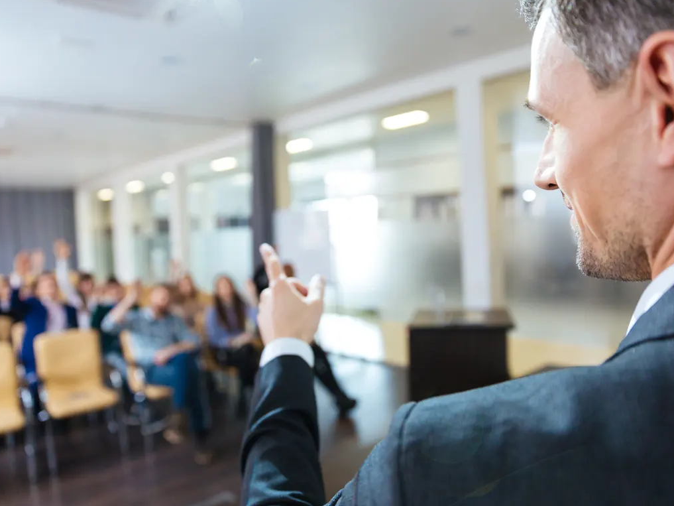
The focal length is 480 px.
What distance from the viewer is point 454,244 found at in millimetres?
3690

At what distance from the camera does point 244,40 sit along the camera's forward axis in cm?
113

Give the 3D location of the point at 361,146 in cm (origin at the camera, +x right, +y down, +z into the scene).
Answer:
(19, -83, 372)

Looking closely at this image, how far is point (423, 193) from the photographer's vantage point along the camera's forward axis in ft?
11.8

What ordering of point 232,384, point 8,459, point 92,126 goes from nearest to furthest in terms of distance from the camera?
point 8,459, point 232,384, point 92,126

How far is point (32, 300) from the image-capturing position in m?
3.56

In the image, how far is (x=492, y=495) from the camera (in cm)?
27

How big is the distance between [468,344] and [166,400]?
94.6 inches

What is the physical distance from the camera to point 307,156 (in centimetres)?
371

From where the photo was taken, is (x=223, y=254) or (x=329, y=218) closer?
(x=329, y=218)

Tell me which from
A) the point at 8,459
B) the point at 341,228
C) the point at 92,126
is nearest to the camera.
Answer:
the point at 341,228

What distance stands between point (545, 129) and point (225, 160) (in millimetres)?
4910

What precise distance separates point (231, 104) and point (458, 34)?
71.0 inches

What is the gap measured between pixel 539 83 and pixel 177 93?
12.6 feet

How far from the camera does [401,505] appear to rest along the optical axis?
0.27 meters

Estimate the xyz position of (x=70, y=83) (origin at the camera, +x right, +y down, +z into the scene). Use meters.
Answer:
(-1.98, -1.26, 3.67)

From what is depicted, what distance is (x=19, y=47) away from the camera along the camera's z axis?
116 inches

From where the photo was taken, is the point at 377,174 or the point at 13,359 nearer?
the point at 13,359

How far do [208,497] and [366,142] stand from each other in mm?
2651

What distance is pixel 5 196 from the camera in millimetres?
5926

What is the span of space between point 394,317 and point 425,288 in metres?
0.44

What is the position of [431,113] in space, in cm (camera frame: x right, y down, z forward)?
(75, -110, 379)

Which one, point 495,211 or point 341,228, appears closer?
point 341,228
